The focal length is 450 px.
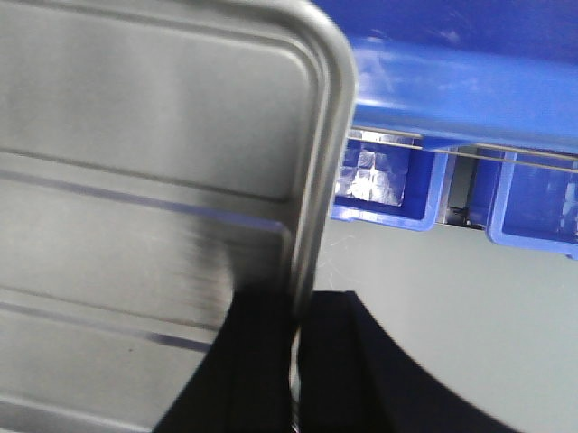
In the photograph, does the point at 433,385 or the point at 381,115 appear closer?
the point at 433,385

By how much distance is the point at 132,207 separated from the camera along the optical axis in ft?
0.391

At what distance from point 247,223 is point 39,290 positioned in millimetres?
66

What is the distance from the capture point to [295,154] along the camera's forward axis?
10.9 cm

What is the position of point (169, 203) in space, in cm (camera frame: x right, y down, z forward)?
(-3.1, 0.0, 11.7)

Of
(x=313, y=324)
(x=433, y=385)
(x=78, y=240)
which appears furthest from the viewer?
(x=78, y=240)

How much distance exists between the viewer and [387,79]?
0.355 ft

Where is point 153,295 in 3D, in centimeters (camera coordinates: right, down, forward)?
(-3.8, 2.6, 12.6)

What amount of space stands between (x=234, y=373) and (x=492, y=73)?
8.8cm

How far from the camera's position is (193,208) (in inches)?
4.61

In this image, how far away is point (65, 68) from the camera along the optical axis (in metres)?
0.111

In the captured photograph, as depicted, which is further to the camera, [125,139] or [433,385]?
[125,139]

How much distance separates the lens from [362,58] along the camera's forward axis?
0.107 m

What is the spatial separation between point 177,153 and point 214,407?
0.213ft

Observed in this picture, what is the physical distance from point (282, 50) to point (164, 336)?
0.086 metres

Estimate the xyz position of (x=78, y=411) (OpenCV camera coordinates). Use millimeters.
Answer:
(-65, 65, 141)

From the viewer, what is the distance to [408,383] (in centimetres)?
7.2

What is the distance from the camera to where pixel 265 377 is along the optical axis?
0.075 metres

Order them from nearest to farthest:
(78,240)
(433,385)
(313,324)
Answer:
(433,385) < (313,324) < (78,240)

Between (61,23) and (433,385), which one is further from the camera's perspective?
(61,23)

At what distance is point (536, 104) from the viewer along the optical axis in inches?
4.24
